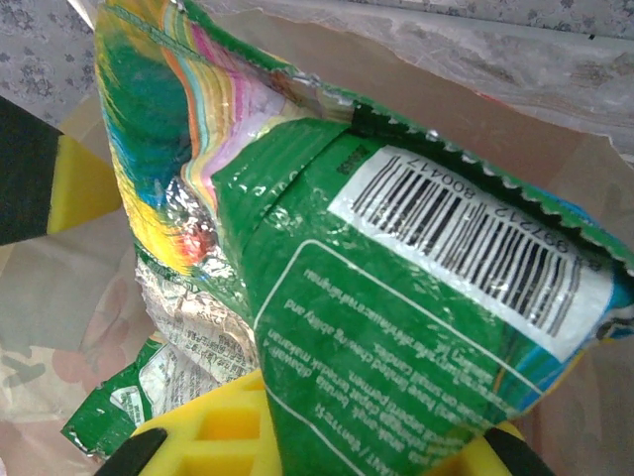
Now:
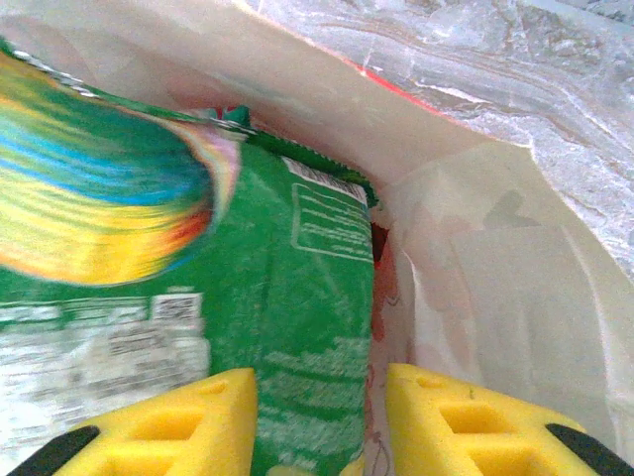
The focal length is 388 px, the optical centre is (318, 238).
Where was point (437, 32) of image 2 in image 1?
[607, 101]
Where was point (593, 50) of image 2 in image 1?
out of view
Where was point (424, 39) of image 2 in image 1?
[591, 108]
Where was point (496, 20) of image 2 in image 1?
out of view
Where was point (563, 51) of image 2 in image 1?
out of view
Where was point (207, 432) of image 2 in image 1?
on the gripper
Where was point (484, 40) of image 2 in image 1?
out of view
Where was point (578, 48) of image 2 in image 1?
out of view
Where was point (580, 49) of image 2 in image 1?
out of view
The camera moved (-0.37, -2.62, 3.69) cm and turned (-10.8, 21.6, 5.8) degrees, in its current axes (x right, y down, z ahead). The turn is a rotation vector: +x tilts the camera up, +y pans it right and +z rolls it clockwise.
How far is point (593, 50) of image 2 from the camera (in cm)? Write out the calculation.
Same point in image 1: out of view, so can't triangulate
Estimated depth: about 36.0 cm
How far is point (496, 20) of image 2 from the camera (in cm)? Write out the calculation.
Same point in image 1: out of view, so can't triangulate
Estimated depth: about 35.6 cm
